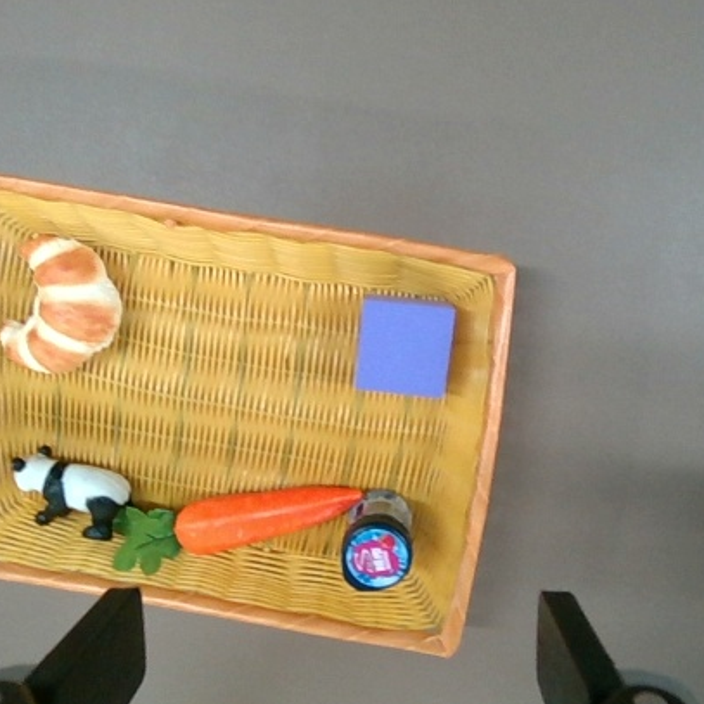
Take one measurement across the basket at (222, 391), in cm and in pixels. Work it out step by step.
Real size ≈ 27.8 cm
Edges: (165, 606), (228, 215)
Size in the image = √((228 - 165)² + (606 - 215)²) = 396 px
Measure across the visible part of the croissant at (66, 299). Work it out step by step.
Real size ≈ 9.3 cm
Edges: (49, 373), (79, 245)
Size in the image = √((79 - 49)² + (373 - 245)²) = 131 px
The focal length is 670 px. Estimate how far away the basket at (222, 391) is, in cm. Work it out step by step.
Depth = focal length × real size / size in the image = 670 × 27.8 / 396 = 47.0 cm
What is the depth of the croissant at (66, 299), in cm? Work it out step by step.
Depth = focal length × real size / size in the image = 670 × 9.3 / 131 = 47.6 cm
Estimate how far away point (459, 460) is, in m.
0.478
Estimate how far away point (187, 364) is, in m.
0.511
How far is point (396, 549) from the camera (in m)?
0.440
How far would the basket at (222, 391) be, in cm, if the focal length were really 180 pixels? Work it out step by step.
Depth = focal length × real size / size in the image = 180 × 27.8 / 396 = 12.6 cm
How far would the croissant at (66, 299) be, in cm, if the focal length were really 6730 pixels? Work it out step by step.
Depth = focal length × real size / size in the image = 6730 × 9.3 / 131 = 477.8 cm
